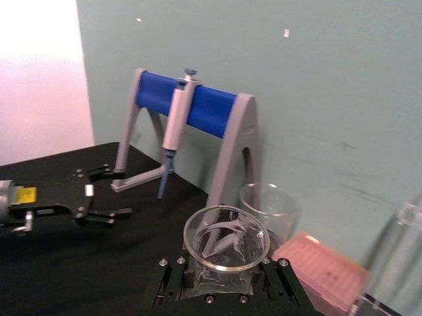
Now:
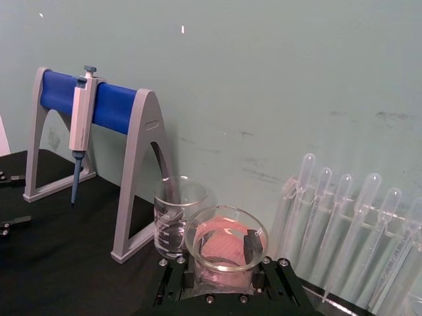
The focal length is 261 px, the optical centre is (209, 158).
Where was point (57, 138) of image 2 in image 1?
[138, 133]
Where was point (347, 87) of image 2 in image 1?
out of view
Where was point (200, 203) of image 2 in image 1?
[287, 215]
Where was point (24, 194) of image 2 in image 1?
[113, 184]
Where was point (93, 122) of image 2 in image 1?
[187, 123]
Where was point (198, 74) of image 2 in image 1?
[298, 80]
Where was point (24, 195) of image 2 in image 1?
[113, 185]
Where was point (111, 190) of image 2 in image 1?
[190, 189]
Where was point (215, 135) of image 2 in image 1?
[309, 144]
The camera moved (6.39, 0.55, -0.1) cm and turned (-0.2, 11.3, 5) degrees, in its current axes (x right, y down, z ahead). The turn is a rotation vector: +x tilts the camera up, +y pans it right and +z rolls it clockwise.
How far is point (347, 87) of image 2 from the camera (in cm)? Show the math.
Match in image 1: out of view, so can't triangulate
Depth ≈ 30.8 cm
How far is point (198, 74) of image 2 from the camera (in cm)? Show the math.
Match in image 1: (298, 80)
Lens distortion: small
With the camera's turn undone = (298, 80) rotated by (0.2, -11.3, -5) degrees = (237, 77)
Shift in x = 237 - 198 = 39 px
Pixels from centre = 237 - 209 = 28 px
Depth = (focal length × move right - pixels from centre × move ahead) / shift = (261 × 6.39 - 28 × (-0.1)) / 39 = (1667.79 - (-2.8)) / 39 = 1670.59 / 39 = 42.8 cm
